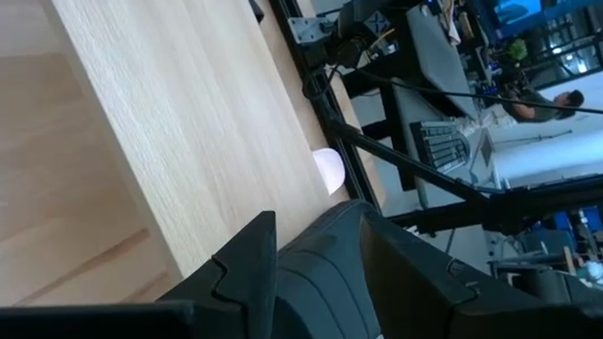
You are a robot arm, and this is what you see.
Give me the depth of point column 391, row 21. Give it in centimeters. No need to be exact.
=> 62 centimeters
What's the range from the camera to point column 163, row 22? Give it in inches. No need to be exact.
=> 10 inches
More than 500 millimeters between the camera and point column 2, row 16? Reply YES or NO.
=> NO
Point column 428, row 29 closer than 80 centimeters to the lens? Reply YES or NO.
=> NO
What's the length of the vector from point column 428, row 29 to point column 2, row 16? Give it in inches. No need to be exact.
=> 43 inches
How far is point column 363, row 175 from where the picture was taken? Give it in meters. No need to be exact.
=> 0.78 meters
